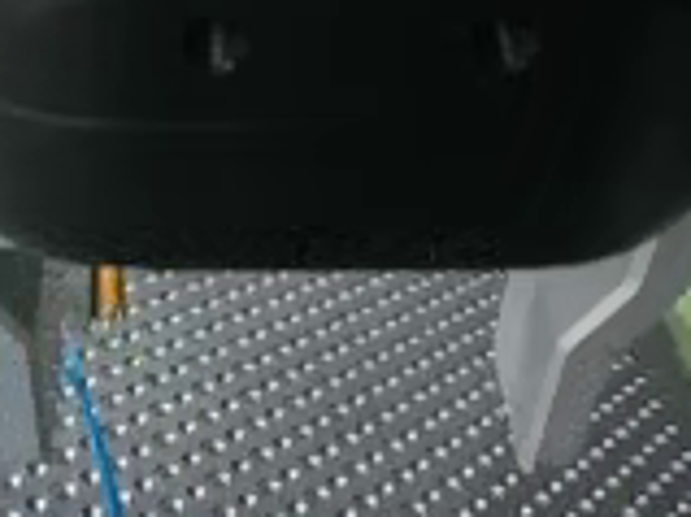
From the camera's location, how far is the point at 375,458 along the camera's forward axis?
1.773ft

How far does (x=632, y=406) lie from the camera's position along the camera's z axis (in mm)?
649

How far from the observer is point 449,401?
59.7 cm

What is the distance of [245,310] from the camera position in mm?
610

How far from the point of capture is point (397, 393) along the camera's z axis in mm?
590

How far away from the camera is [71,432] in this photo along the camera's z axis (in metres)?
0.486

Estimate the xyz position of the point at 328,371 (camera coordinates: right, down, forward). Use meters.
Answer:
(-0.007, 0.050, 0.585)

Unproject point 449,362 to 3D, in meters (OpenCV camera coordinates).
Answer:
(0.049, 0.049, 0.628)

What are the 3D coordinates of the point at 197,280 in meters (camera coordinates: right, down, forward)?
(-0.069, 0.010, 0.619)

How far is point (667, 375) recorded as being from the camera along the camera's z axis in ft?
2.261

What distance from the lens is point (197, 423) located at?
0.519 m

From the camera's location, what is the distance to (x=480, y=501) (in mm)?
537
